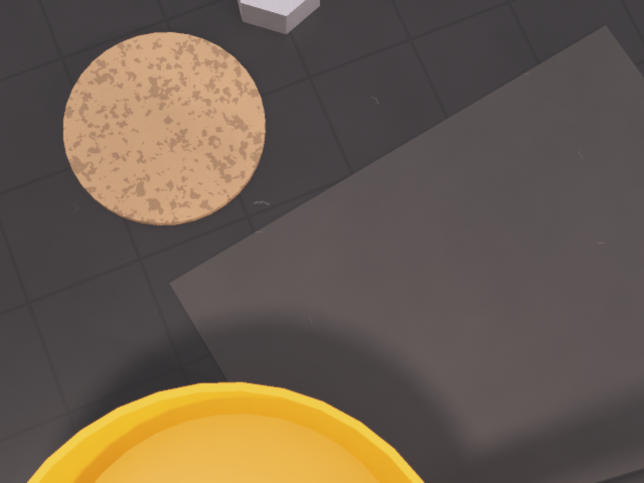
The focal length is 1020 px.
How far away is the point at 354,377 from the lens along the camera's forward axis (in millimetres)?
455

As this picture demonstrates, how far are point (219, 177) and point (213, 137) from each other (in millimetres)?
20

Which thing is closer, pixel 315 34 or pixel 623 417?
pixel 623 417

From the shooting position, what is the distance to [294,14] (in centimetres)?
47.8

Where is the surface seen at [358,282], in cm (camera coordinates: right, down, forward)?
(1.7, 1.9, 46.5)

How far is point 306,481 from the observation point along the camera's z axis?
440 millimetres

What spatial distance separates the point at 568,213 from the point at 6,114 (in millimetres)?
267

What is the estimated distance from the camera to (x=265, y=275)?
0.46m

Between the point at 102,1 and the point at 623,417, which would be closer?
the point at 623,417

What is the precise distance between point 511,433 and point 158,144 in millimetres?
208

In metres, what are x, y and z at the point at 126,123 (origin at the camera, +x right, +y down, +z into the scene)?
(-0.091, -0.055, 0.474)

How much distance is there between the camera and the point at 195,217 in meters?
0.47

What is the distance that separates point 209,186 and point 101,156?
0.05 meters

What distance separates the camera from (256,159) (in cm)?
47.3

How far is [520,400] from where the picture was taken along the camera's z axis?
0.46m

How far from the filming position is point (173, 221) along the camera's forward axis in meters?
0.47
